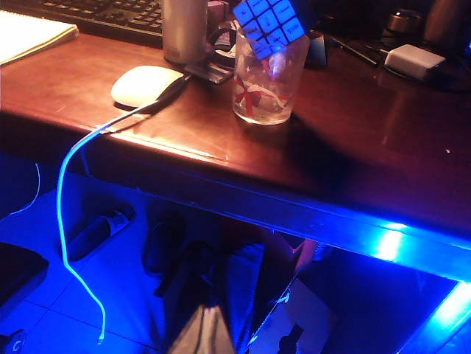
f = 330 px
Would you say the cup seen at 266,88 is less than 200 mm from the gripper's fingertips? no
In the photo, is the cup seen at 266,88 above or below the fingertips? above
